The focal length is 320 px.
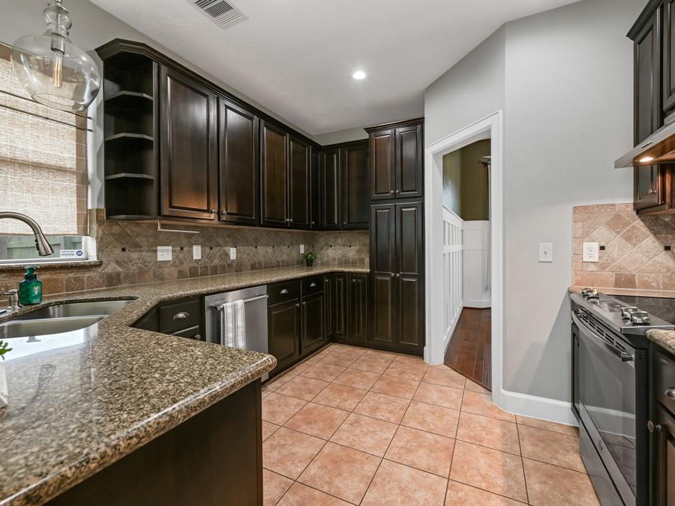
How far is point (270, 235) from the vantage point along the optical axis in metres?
3.90

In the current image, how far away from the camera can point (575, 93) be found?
6.92ft

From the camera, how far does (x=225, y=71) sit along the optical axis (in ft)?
9.79

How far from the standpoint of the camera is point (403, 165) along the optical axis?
3.43 meters

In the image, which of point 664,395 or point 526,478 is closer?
point 664,395

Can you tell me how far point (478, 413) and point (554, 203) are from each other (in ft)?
5.20

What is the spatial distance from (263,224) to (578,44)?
2851mm

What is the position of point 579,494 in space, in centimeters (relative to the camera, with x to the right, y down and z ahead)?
(120, 120, 156)

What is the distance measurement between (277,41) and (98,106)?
1.40 meters

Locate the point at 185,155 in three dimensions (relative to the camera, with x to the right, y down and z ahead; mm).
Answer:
(-1161, -745, 2436)

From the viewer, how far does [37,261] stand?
1917 mm

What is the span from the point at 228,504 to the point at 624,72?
9.83 feet

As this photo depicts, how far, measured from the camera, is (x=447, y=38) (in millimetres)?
2480

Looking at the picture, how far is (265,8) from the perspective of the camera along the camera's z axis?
216cm

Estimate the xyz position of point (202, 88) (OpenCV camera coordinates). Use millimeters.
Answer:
(-1086, -1330, 2566)

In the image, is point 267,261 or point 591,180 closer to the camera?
point 591,180

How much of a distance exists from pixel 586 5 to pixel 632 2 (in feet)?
0.79

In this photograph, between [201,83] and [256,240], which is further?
[256,240]

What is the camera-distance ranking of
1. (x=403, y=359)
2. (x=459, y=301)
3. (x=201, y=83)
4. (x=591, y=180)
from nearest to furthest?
1. (x=591, y=180)
2. (x=201, y=83)
3. (x=403, y=359)
4. (x=459, y=301)

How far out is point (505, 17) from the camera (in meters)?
2.23

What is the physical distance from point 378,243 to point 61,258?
270 cm

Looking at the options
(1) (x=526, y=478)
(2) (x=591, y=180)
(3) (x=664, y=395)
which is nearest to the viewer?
(3) (x=664, y=395)

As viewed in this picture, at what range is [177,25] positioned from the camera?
7.68 feet
